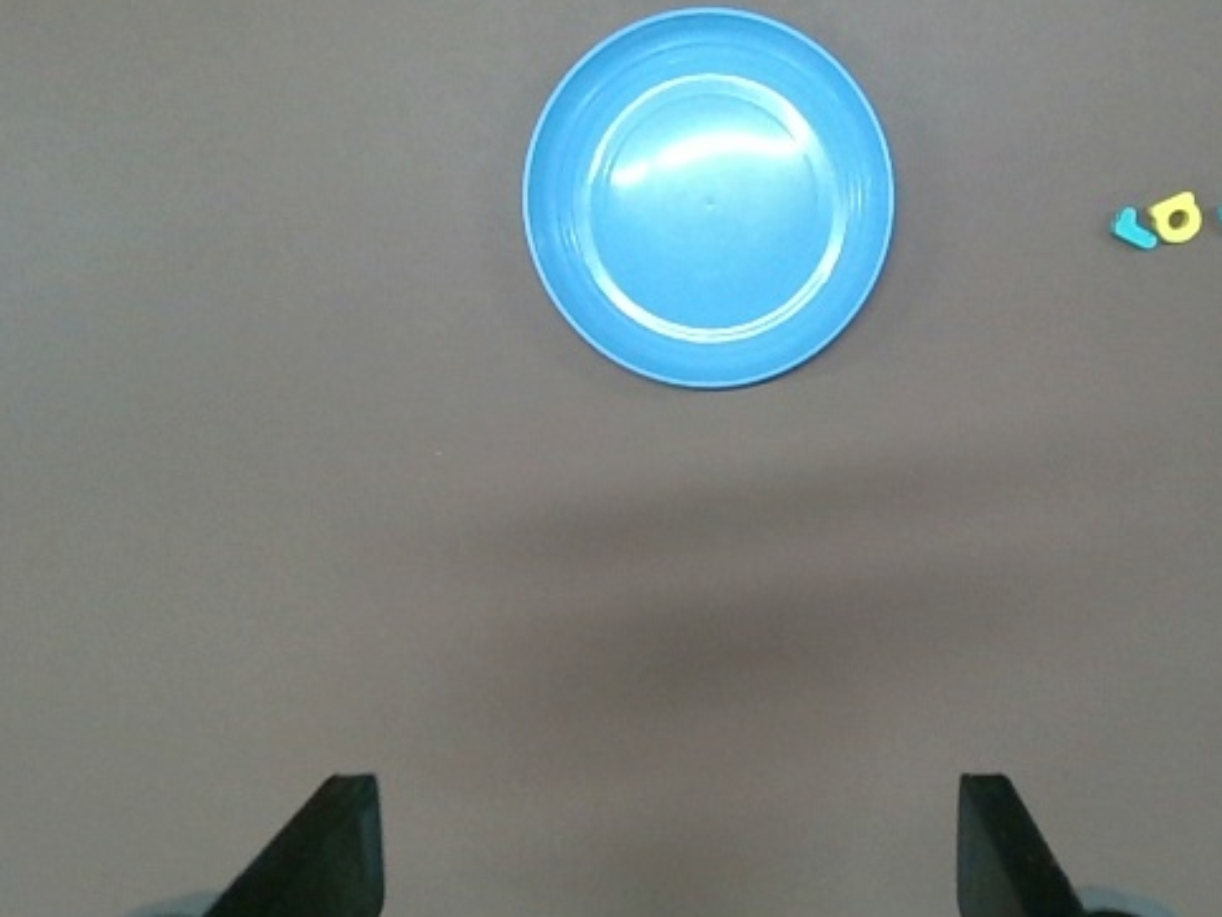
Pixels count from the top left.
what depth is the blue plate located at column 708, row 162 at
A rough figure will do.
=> Somewhere near 54 cm.
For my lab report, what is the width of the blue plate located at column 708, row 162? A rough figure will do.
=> Around 20 cm, I'd say.
